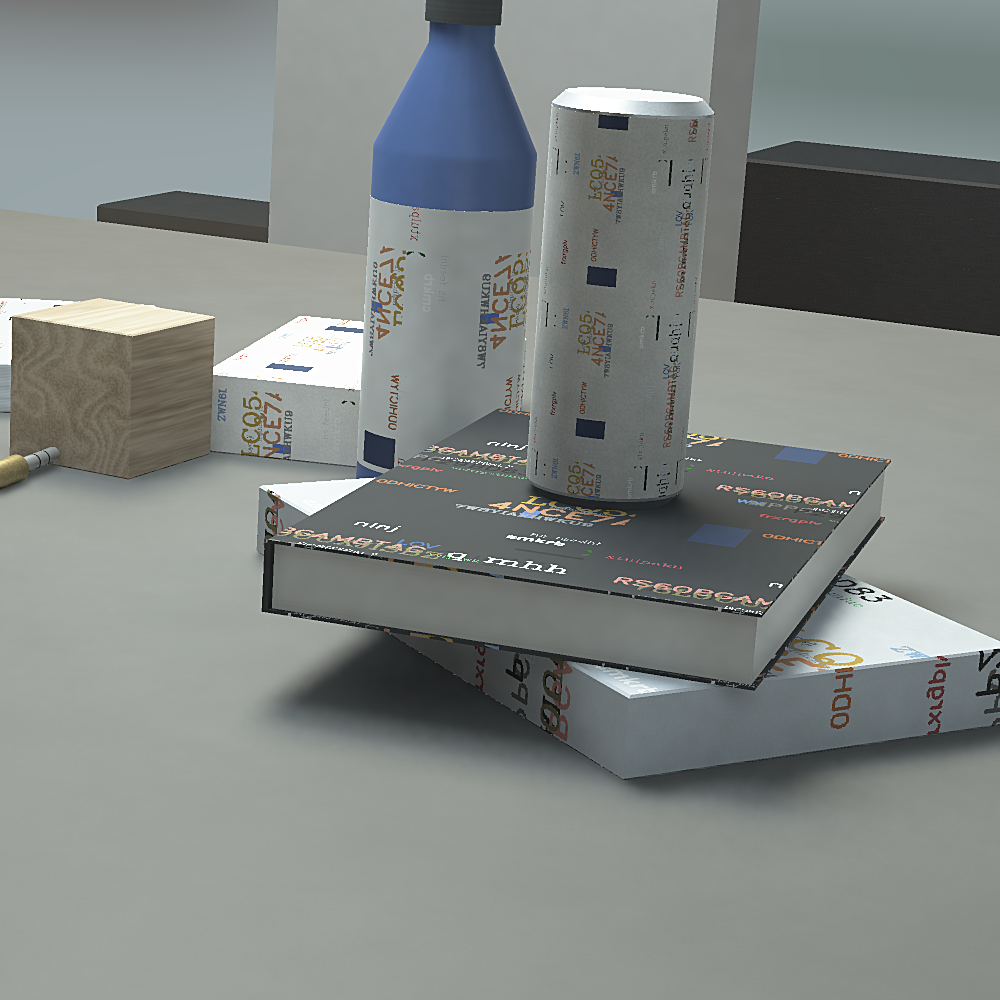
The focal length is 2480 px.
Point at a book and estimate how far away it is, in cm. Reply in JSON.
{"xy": [586, 568], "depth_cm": 74.5}
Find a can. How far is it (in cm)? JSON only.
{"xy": [618, 296], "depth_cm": 79.5}
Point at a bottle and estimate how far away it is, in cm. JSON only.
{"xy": [446, 245], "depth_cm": 96.1}
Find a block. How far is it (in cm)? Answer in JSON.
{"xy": [112, 386], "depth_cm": 101.0}
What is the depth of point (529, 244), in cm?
98.7
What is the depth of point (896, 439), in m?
1.190
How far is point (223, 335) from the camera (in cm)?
133.8
